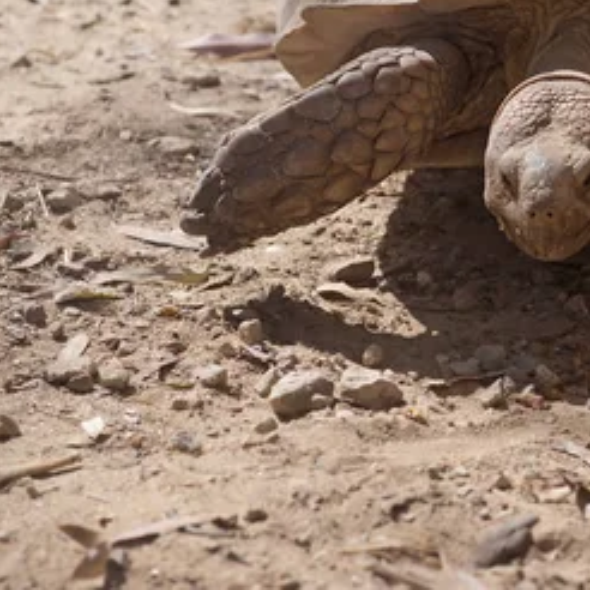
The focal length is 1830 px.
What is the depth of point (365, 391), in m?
3.676
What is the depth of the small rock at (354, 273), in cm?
427.7
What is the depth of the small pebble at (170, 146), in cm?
482.4
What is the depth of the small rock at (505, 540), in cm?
315.0
